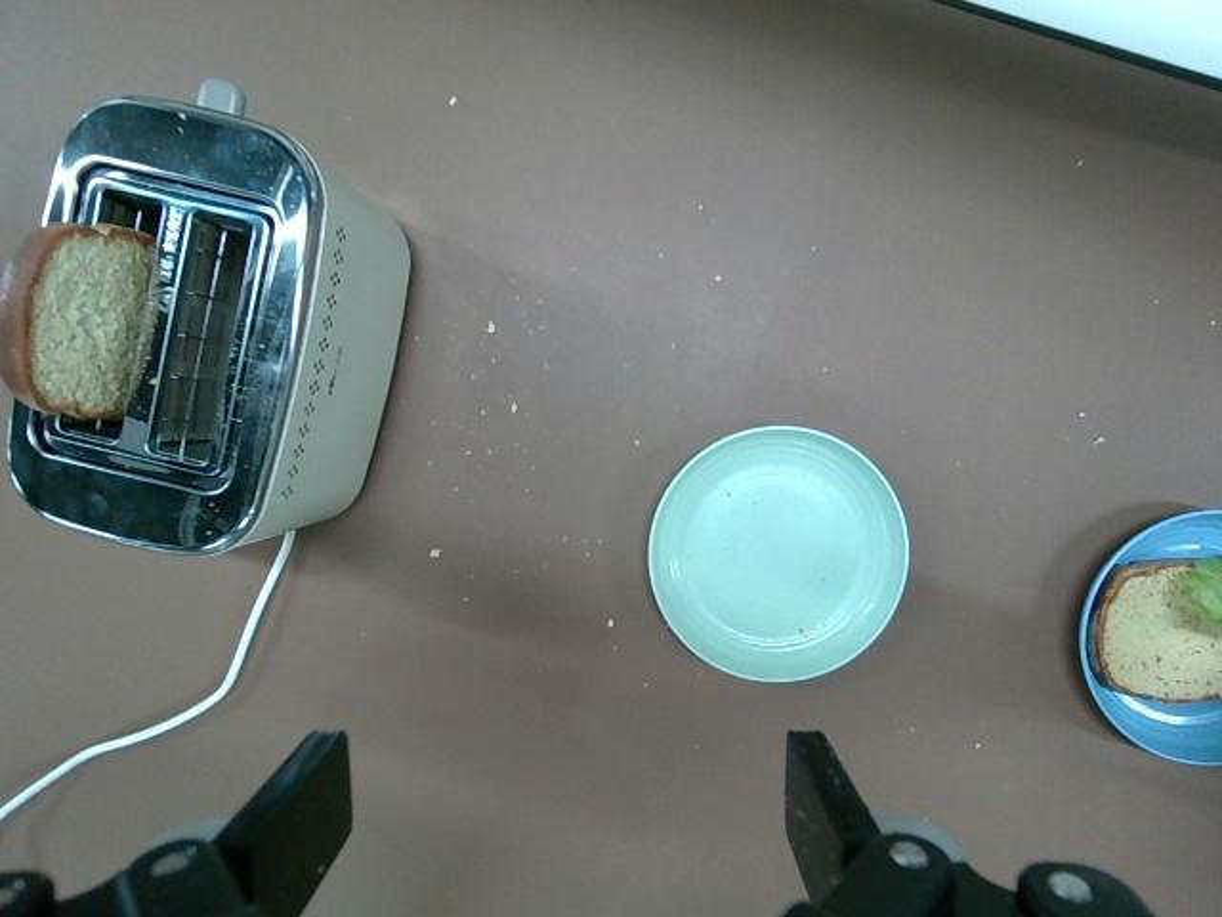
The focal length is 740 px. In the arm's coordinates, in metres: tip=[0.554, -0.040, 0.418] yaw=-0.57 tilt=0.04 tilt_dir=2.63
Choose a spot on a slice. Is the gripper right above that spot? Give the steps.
Slice: pixel (79, 306)
Where the gripper would land: (628, 496)
Error right in the picture ≈ -0.282 m
Error up in the picture ≈ 0.130 m
Picture right, in the arm's axes = (cos(yaw), sin(yaw)) = (cos(-0.57), sin(-0.57)) = (0.842, -0.540)
Picture up, in the arm's axes = (-sin(yaw), cos(yaw)) = (0.540, 0.842)
Move = error right · picture right + error up · picture up = -0.282 · (0.842, -0.540) + 0.130 · (0.540, 0.842) = (-0.167, 0.262) m
Goal = tip + move = (0.554, -0.040) + (-0.167, 0.262) = (0.387, 0.222) m
Distance to move = √((-0.167)² + 0.262²) = 0.311 m
Lined up (within 0.02 m)? 0.311 ≥ 0.02, so no
